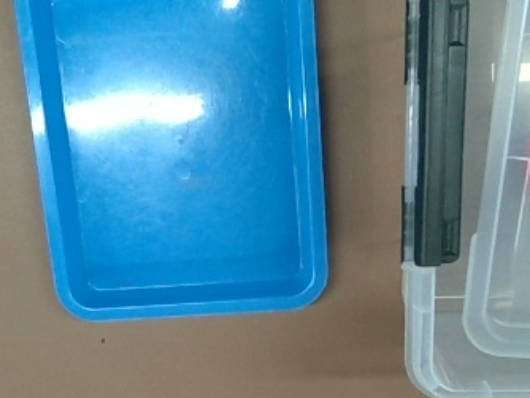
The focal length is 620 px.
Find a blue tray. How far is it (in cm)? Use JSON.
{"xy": [170, 54], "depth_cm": 57.1}
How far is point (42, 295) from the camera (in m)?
0.630
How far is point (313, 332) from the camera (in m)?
0.623
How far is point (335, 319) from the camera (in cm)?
61.9
